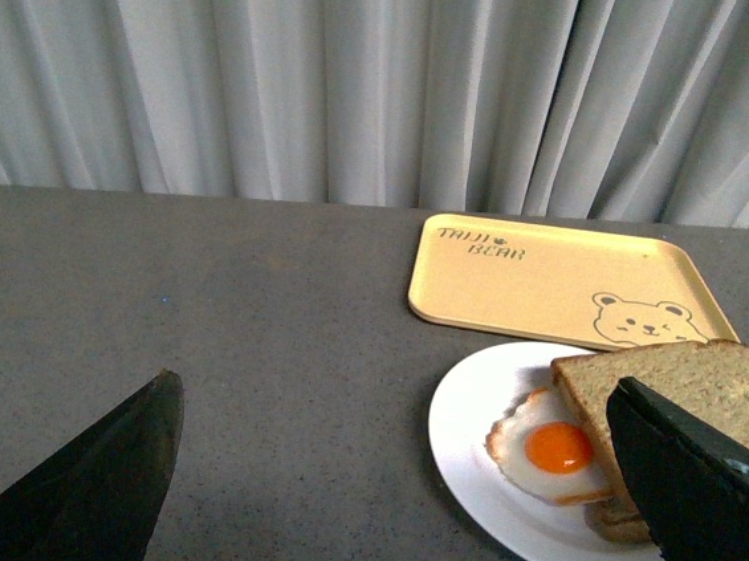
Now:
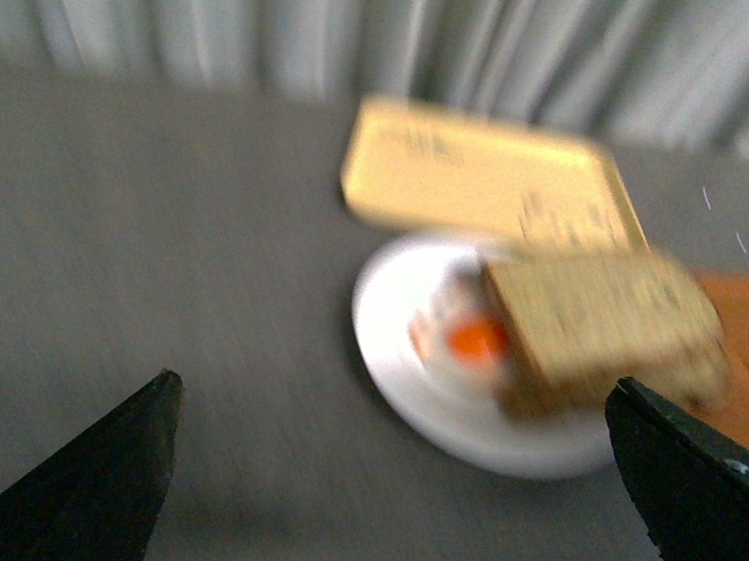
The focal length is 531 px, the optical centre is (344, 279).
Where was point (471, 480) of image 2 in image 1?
out of view
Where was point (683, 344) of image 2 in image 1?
out of view
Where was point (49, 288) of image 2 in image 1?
hidden
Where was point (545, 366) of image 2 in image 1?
hidden
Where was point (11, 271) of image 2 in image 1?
hidden
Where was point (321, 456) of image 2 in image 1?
out of view
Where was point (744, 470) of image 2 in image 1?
on the gripper
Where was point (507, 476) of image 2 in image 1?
out of view
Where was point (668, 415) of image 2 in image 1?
on the gripper
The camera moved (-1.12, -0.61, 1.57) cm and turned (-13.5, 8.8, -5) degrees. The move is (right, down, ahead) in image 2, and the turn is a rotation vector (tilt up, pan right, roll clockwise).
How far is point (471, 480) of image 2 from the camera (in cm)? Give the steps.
Same point in image 1: out of view, so can't triangulate
Estimated depth ≈ 29.7 cm
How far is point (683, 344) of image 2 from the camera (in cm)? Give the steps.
Same point in image 1: out of view, so can't triangulate
Estimated depth ≈ 31.5 cm
